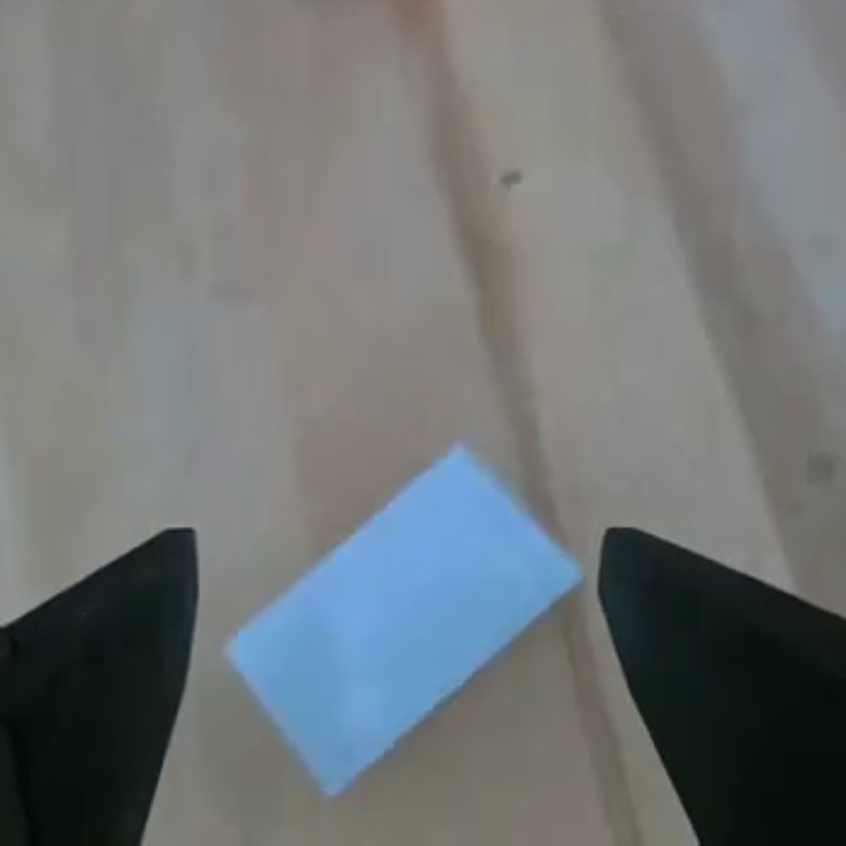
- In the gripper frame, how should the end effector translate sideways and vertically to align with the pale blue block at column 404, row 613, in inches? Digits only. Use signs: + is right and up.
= [0.2, -1.2]
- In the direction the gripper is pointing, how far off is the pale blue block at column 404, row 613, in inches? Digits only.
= 1.1
